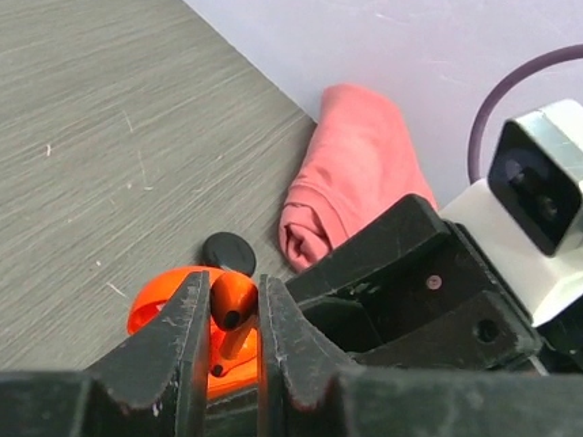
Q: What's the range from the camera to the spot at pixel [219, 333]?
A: Looks like 149 mm.
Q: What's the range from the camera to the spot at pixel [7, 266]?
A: Looks like 346 mm.
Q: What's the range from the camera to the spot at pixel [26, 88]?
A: Looks like 449 mm.
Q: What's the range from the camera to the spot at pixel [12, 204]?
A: Looks like 376 mm.
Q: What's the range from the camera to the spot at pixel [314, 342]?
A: Looks like 96 mm.
